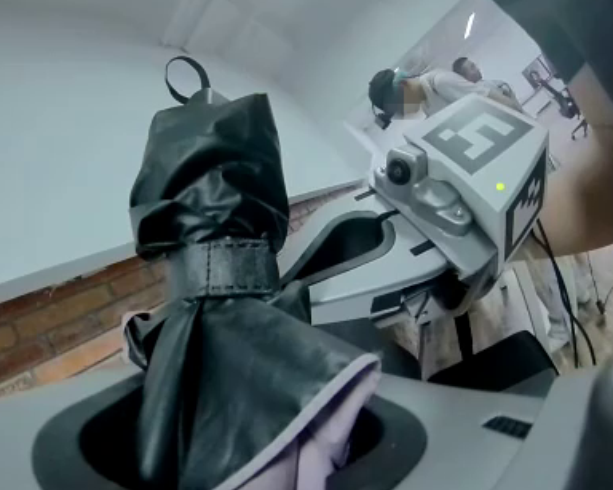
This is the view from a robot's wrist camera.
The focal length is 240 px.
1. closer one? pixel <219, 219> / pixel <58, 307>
pixel <219, 219>
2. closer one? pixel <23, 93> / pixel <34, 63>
pixel <23, 93>
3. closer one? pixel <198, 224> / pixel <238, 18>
pixel <198, 224>
